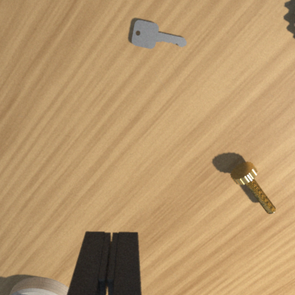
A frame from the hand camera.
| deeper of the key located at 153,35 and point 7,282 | point 7,282 |
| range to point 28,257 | 35.8 cm |
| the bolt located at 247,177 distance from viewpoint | 27.9 cm |
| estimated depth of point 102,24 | 24.8 cm |
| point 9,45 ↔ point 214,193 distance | 24.2 cm |
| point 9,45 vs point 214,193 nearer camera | point 9,45 |
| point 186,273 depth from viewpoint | 36.2 cm |
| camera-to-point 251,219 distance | 32.7 cm |
